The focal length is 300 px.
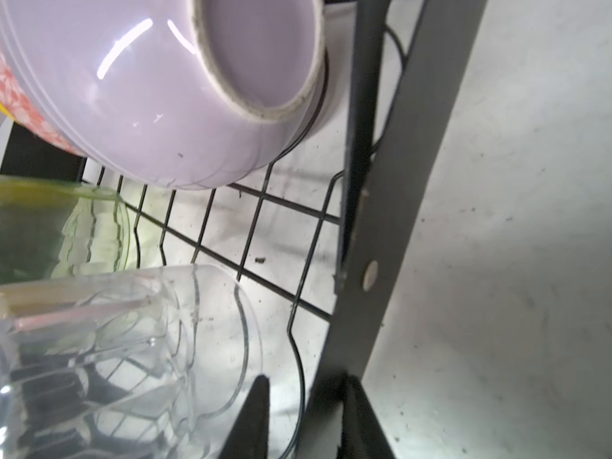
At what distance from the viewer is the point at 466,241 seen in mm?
110

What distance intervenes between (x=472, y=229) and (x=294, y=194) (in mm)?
79

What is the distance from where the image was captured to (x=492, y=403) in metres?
0.102

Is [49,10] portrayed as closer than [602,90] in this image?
Yes

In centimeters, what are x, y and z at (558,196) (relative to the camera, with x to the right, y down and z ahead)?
(8.2, -1.0, 9.6)

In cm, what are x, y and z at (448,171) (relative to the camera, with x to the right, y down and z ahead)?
(5.4, -2.1, 11.4)

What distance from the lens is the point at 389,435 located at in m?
0.119

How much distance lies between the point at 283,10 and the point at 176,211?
15.5cm

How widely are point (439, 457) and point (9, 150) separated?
0.303 metres

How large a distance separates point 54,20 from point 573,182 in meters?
0.150

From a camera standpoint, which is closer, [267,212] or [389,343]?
[389,343]

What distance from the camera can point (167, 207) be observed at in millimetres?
210

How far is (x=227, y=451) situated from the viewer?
66 mm

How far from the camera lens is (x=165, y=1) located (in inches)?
2.63

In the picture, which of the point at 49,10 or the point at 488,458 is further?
the point at 488,458

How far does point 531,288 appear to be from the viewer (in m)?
0.099

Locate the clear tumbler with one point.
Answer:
(65, 363)

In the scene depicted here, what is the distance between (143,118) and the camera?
0.258ft
